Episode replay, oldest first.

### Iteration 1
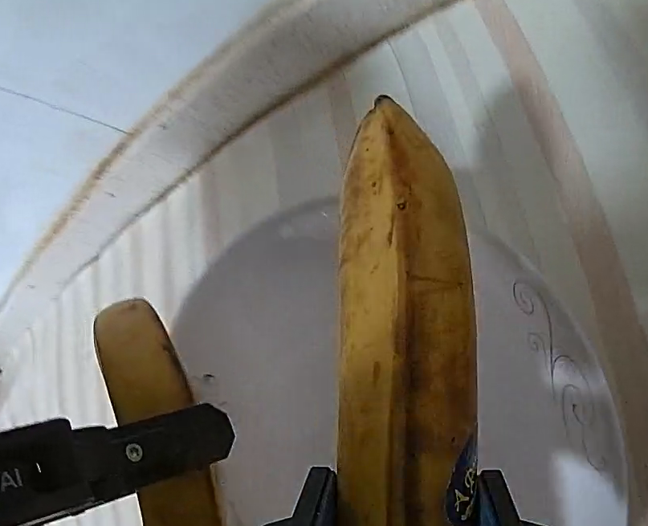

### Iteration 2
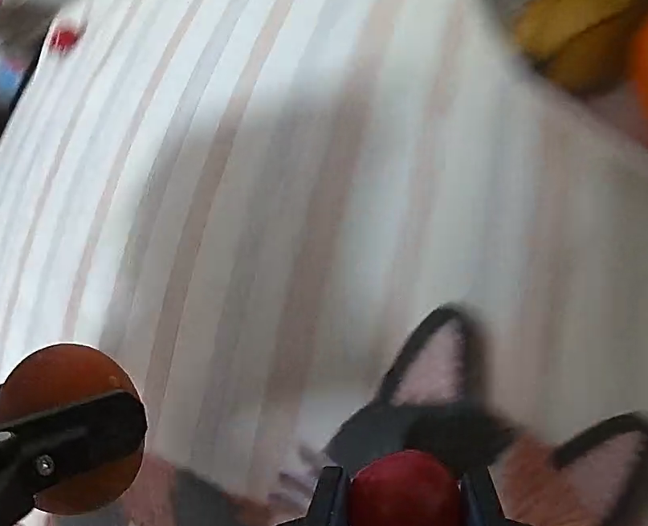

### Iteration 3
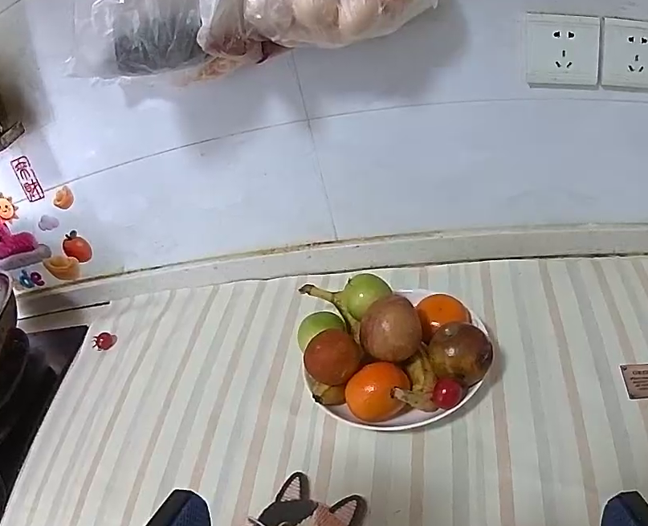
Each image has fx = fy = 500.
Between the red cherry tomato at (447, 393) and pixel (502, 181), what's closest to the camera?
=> The red cherry tomato at (447, 393)
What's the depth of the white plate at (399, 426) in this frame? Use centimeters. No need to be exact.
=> 45 cm
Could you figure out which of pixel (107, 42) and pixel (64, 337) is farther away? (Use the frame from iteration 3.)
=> Pixel (64, 337)
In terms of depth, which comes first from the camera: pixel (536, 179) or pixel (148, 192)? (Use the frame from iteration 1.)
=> Pixel (536, 179)
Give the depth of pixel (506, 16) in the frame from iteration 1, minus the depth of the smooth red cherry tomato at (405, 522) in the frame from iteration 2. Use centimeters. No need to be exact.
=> 9 cm
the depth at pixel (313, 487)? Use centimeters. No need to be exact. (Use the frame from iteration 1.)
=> 10 cm
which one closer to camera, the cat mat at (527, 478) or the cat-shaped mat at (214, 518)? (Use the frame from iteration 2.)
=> The cat mat
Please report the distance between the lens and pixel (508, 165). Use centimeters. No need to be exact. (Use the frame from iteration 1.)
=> 17 cm
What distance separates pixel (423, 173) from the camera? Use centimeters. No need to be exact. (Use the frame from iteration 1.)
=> 11 cm
